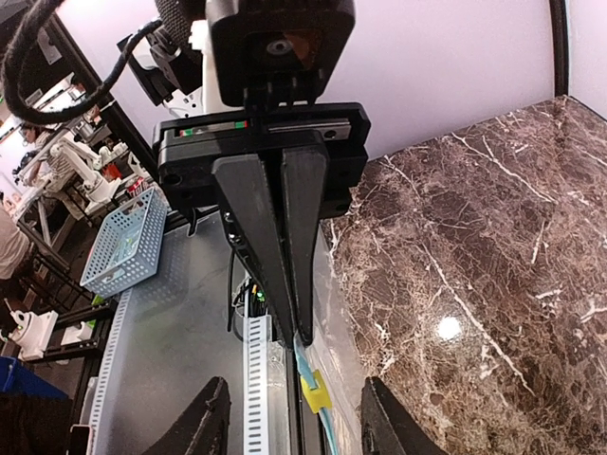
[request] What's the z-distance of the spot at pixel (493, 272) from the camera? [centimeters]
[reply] 39.2 cm.
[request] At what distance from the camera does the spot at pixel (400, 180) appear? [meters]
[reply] 0.597 m.
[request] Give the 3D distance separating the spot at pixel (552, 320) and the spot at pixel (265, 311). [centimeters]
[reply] 42.8 cm.
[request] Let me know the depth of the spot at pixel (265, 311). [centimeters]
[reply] 51.8 cm.
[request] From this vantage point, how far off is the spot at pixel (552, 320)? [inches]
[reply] 12.1 in.
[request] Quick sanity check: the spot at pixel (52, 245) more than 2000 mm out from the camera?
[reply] Yes.
